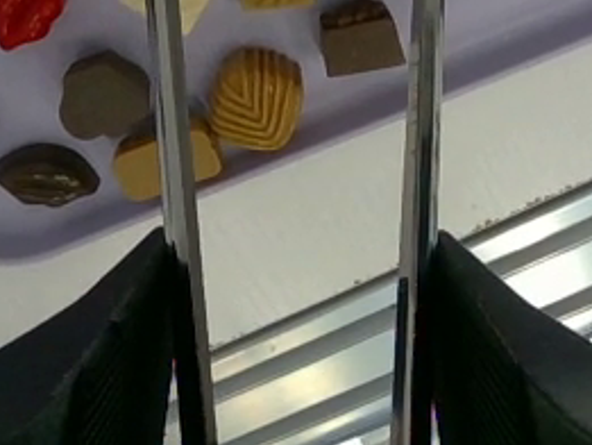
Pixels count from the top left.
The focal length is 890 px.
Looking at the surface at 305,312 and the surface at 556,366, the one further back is the surface at 305,312.
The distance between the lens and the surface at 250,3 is 9.8 inches.
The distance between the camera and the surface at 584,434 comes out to 2.7 inches.
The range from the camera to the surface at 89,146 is 11.2 inches.
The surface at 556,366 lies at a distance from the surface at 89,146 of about 8.6 inches.
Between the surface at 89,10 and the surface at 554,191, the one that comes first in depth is the surface at 89,10.
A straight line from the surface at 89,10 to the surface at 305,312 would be 5.4 inches long.
